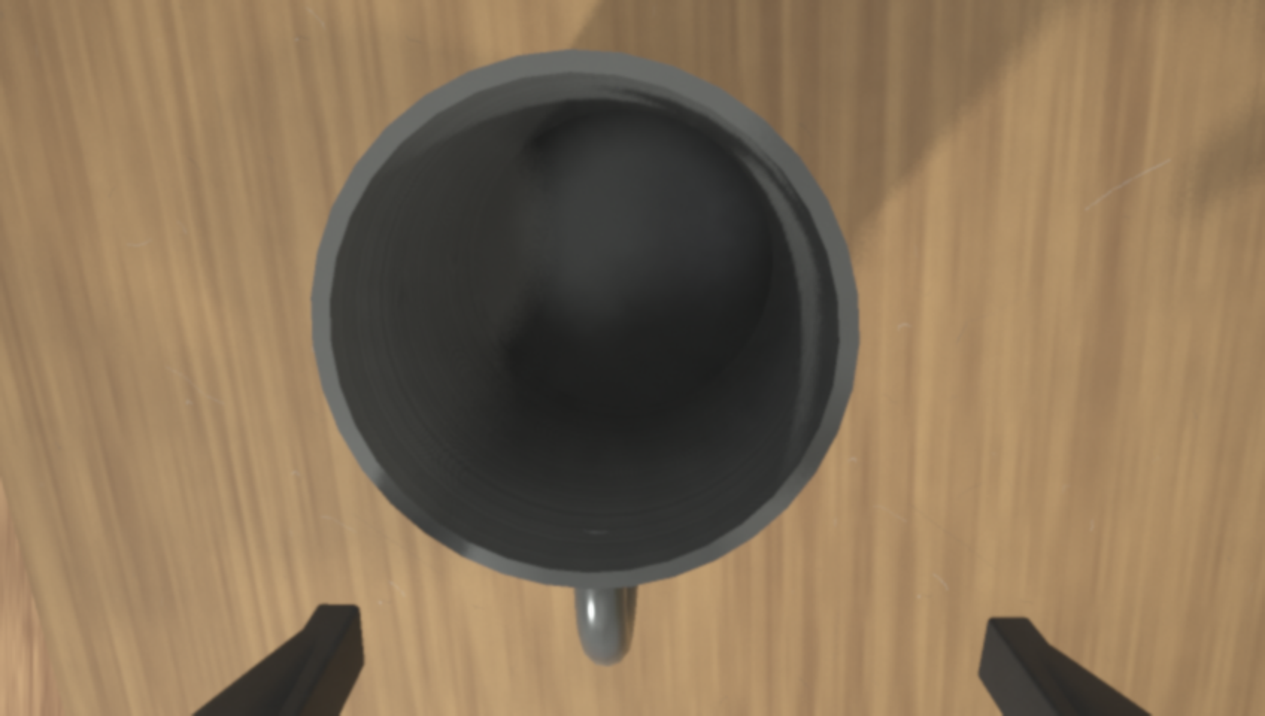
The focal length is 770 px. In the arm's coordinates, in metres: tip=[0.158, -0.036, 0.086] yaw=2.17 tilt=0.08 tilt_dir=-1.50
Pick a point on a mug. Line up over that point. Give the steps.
Mug: at (585, 324)
Going straight down, the gripper lands at: (677, 457)
Offset right in the picture ≈ -0.026 m
Offset up in the picture ≈ 0.040 m
Picture right, in the arm's axes = (cos(yaw), sin(yaw)) = (cos(2.17), sin(2.17)) = (-0.564, 0.826)
Picture up, in the arm's axes = (-sin(yaw), cos(yaw)) = (-0.826, -0.564)
Move = offset right · picture right + offset up · picture up = -0.026 · (-0.564, 0.826) + 0.040 · (-0.826, -0.564) = (-0.018, -0.044) m
New position = tip + move = (0.158, -0.036) + (-0.018, -0.044) = (0.140, -0.080) m
Distance to move = √((-0.018)² + (-0.044)²) = 0.048 m
Lined up already (within 0.02 m)? 0.048 ≥ 0.02, so no
